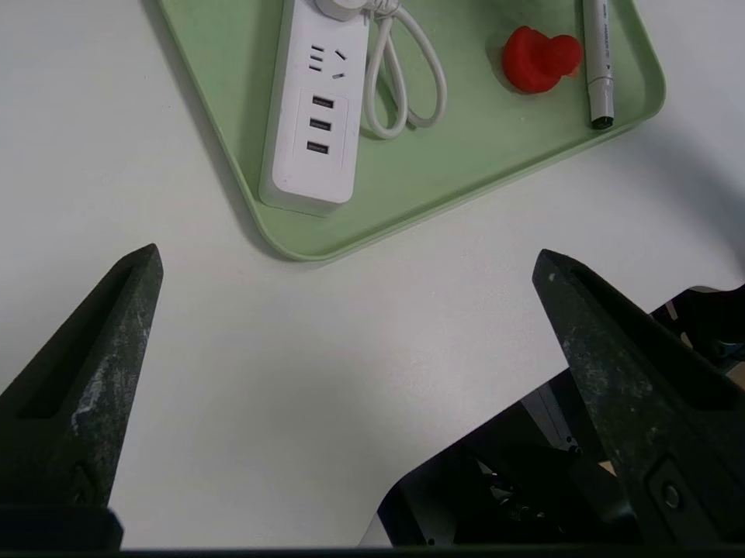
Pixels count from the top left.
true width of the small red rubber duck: 5.1 centimeters.
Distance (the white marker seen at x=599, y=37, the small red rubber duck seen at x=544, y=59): 8.6 centimeters.
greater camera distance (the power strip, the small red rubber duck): The small red rubber duck.
